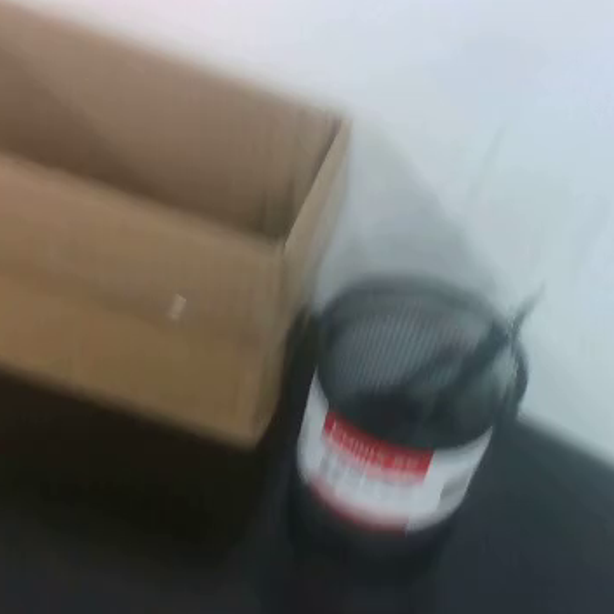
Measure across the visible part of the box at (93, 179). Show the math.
Physical size ≈ 16.7 cm
Edges: (28, 382), (136, 47)
Size in pixels = √((136 − 28)² + (382 − 47)²) = 352 px
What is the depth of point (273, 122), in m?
0.505
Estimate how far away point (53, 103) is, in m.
0.527
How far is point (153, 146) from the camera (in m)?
0.533
